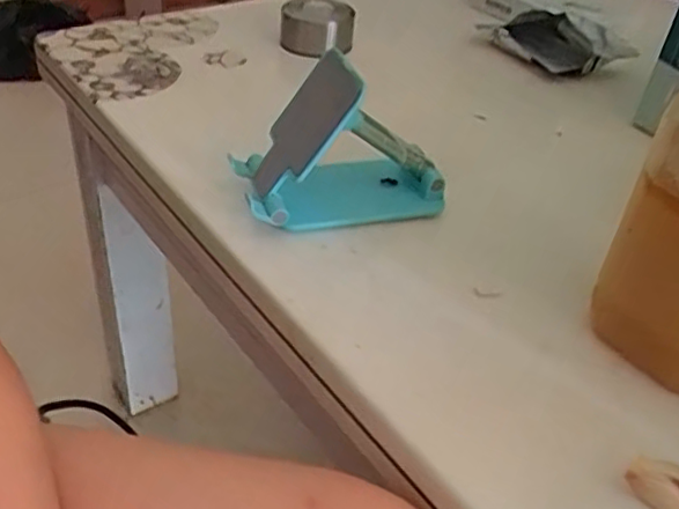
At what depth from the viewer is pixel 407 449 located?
31.0 centimetres

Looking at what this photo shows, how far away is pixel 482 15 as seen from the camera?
0.726 m

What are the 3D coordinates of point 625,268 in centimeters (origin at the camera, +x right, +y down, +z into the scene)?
(14.2, 0.7, 35.8)

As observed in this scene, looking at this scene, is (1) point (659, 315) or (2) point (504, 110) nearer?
(1) point (659, 315)

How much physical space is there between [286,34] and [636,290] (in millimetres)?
408

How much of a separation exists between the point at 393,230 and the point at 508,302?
8.0 cm

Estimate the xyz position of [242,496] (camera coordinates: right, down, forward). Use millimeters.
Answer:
(-41, 102, 294)

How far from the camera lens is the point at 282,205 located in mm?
408

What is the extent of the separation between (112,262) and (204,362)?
1.148 ft

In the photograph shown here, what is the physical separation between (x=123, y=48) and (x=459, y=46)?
0.356 meters

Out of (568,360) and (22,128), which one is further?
(22,128)

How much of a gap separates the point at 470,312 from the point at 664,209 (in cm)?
10.8

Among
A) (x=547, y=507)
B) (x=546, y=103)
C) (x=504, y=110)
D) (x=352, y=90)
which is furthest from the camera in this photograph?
(x=504, y=110)

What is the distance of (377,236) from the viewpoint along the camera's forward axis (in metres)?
0.423

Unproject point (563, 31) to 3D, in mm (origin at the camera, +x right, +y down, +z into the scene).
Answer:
(206, -205, 658)

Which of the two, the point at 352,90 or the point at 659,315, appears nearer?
the point at 659,315

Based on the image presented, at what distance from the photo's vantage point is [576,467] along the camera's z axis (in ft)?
0.984

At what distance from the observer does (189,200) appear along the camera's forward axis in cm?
44.1

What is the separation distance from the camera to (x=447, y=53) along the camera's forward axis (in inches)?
32.17

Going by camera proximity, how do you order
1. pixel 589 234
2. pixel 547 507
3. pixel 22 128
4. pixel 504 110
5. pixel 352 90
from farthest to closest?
1. pixel 22 128
2. pixel 589 234
3. pixel 504 110
4. pixel 352 90
5. pixel 547 507

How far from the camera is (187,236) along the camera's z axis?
17.75 inches

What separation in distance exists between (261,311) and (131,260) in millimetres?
379

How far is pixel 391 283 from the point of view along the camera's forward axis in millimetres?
396
